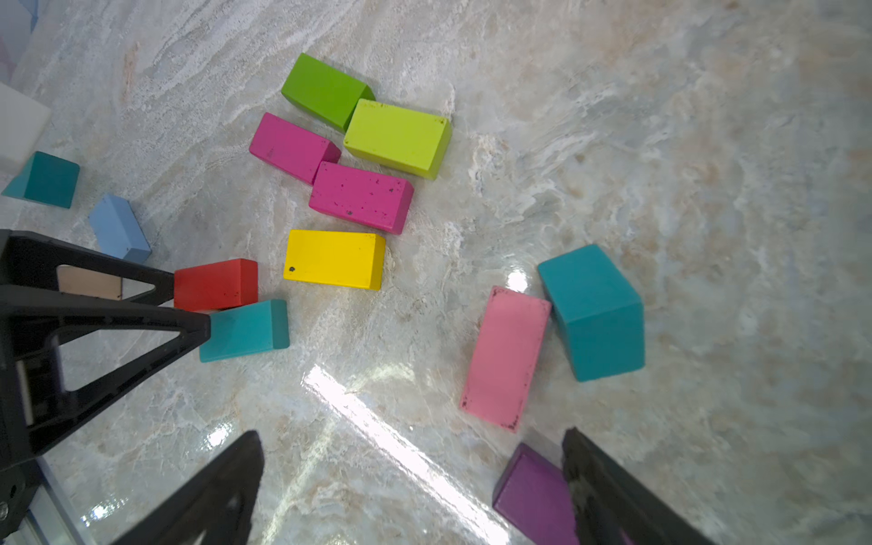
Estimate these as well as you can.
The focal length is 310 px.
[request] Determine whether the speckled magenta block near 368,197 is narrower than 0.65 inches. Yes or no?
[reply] no
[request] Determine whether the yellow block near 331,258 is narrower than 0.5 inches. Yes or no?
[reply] no
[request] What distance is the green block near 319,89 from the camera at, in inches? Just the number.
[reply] 7.9
